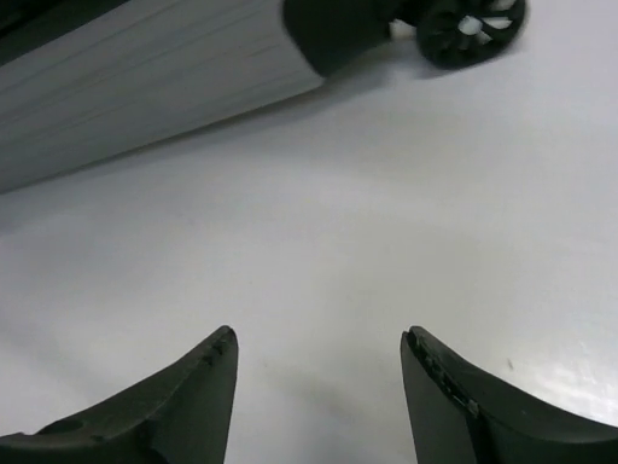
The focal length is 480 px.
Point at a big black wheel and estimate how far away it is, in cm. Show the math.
Pixel: (473, 18)
Edges: (419, 19), (524, 19)
Apparent size = 524 - 419 = 105 px
Physical size ≈ 5.1 cm
Distance = focal length * physical size / apparent size = 480 * 5.1 / 105 = 23.3 cm
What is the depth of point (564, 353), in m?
0.185
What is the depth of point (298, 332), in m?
0.235
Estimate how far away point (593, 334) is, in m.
0.183
